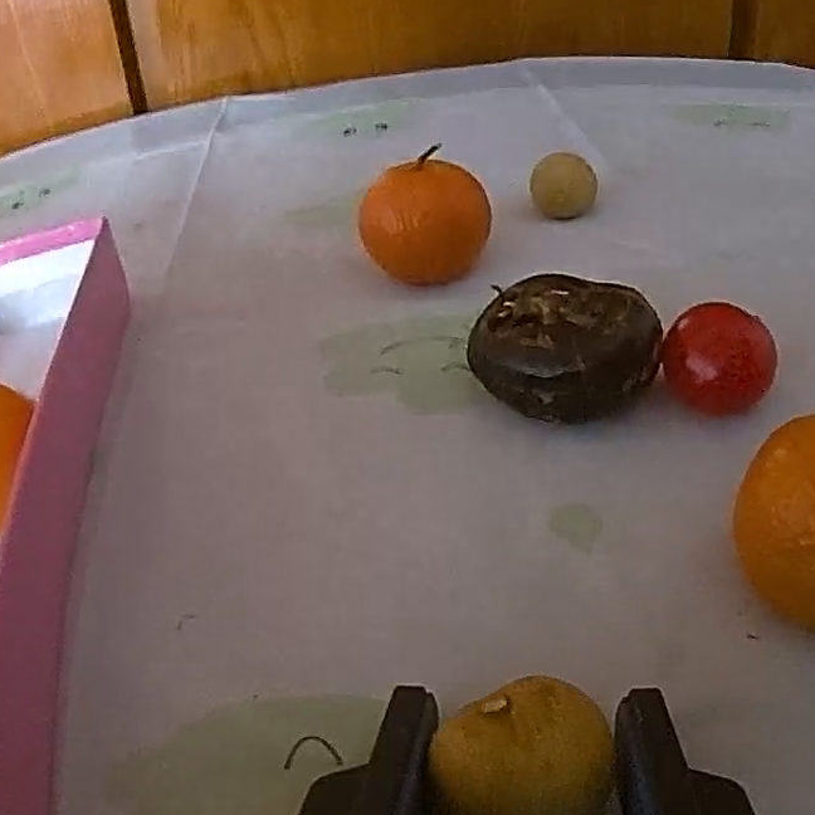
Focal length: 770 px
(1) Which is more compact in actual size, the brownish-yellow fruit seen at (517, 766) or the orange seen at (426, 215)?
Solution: brownish-yellow fruit
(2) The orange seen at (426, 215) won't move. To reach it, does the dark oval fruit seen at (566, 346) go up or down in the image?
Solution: up
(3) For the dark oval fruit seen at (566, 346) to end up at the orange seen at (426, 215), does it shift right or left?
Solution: left
